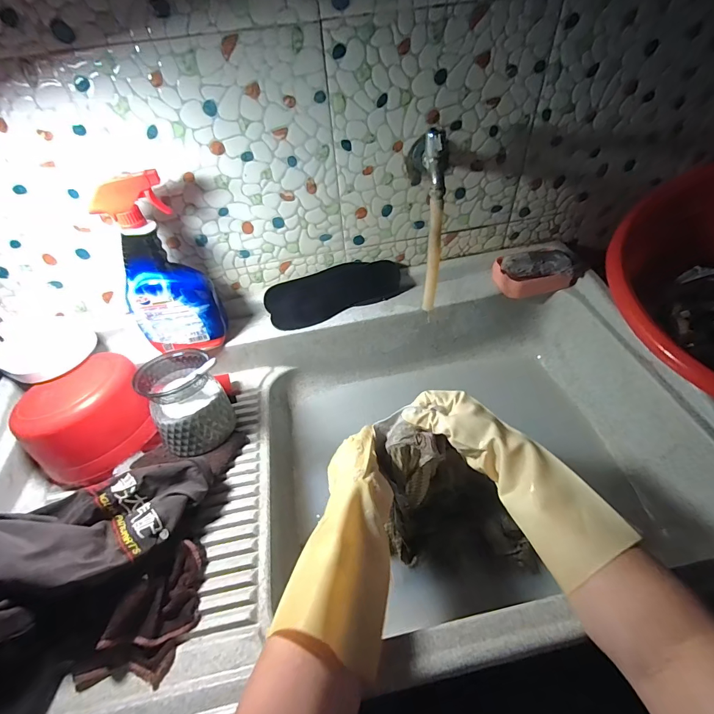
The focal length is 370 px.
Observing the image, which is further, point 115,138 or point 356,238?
point 356,238

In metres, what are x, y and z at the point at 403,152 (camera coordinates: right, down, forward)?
(0.068, -0.298, 0.544)

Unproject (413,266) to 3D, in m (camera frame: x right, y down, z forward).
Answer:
(0.104, -0.166, 0.689)

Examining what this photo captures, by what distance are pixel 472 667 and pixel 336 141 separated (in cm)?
61.8

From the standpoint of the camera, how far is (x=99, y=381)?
0.515 m

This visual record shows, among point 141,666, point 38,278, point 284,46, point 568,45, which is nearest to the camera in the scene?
point 141,666

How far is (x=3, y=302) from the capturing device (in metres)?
0.583

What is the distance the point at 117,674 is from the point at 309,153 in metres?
0.638

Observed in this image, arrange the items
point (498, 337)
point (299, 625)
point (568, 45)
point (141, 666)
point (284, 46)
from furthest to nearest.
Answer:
point (498, 337), point (568, 45), point (284, 46), point (141, 666), point (299, 625)

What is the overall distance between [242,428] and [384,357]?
29.2cm

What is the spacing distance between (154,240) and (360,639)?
522 millimetres

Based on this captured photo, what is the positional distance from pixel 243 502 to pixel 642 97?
806mm

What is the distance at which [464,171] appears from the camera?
22.97 inches

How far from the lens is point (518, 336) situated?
729 millimetres

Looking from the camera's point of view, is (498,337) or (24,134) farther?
(498,337)

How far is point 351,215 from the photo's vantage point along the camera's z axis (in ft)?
1.972

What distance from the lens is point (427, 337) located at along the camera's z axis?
2.304 feet

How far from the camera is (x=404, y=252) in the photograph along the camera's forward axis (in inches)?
26.40

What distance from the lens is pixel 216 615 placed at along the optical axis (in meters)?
0.401

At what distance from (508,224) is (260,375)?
51.9 centimetres

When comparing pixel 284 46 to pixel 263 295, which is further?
pixel 263 295

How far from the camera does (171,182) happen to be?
51.6 centimetres

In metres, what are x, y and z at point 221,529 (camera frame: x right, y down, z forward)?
(-0.169, 0.215, 0.466)
